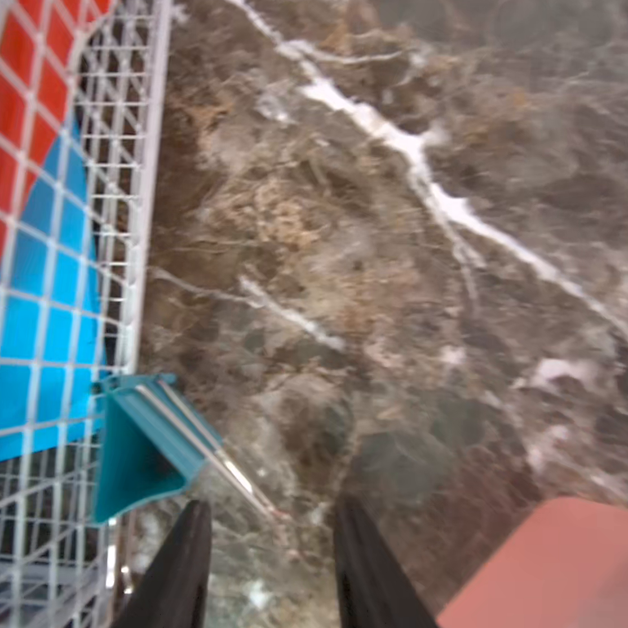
Which way and how far, horizontally and vertically, to line the fingers up with the dusty-pink storage box at <621, 570>? No need to be exact. Answer in a sentence.
Pointing the fingers straight at the dusty-pink storage box at <621, 570> calls for a shift of 0.12 metres to the right and 0.05 metres down.
